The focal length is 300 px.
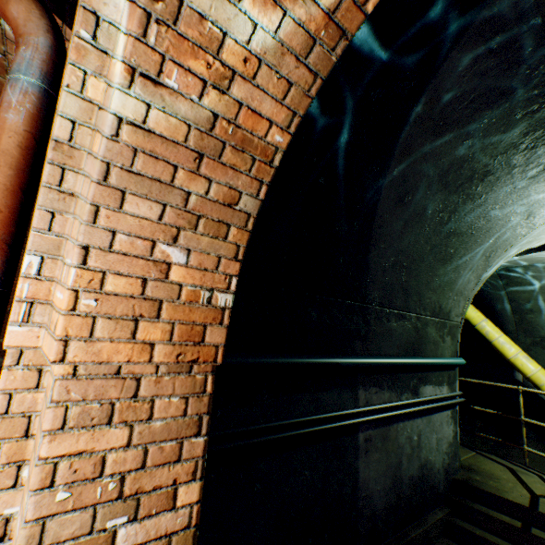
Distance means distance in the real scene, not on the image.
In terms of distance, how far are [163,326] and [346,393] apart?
7.84 ft

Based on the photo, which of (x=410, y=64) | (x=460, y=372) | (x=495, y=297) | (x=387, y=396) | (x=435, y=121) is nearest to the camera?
(x=410, y=64)

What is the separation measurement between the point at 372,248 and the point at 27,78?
9.34 ft

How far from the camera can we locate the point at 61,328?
1083 mm

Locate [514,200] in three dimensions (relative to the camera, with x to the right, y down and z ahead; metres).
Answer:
(2.94, -0.87, 3.56)

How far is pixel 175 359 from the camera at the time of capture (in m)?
1.33

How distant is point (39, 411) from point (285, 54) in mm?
1777

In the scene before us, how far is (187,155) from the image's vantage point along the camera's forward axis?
1200 millimetres

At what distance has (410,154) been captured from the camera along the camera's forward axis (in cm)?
256

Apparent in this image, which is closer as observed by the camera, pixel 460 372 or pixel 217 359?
pixel 217 359

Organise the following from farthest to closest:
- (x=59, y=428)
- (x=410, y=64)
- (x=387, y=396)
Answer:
(x=387, y=396)
(x=410, y=64)
(x=59, y=428)

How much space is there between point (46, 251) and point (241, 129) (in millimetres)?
982

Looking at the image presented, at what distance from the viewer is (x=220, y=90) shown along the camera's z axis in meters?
1.13

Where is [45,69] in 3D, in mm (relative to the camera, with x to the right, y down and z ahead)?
(-1121, -1003, 1466)

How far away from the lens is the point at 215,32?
3.33 ft

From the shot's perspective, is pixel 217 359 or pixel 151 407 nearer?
pixel 151 407

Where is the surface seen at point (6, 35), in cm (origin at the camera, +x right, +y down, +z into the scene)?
(-191, -171, 214)

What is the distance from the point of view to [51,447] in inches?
41.8

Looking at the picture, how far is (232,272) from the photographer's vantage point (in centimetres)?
149

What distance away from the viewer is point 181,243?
1311mm

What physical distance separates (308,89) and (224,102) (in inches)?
14.5

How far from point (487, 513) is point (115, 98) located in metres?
5.58

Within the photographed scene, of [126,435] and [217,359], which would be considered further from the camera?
[217,359]
